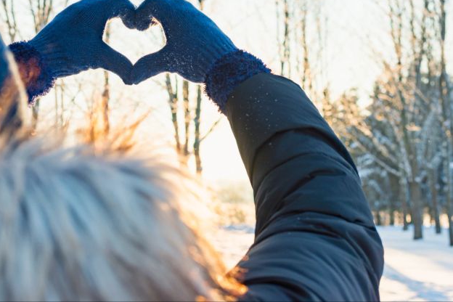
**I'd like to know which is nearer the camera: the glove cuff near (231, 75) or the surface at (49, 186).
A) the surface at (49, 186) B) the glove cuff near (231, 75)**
A

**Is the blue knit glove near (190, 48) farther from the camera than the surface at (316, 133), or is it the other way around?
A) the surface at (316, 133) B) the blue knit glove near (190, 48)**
B

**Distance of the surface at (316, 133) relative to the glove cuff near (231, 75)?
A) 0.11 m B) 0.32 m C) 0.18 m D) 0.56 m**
C

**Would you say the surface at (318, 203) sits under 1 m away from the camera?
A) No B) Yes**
B

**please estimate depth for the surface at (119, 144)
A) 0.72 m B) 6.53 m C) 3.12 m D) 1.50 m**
A

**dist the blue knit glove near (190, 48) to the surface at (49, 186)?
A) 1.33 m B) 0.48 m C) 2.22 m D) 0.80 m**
B

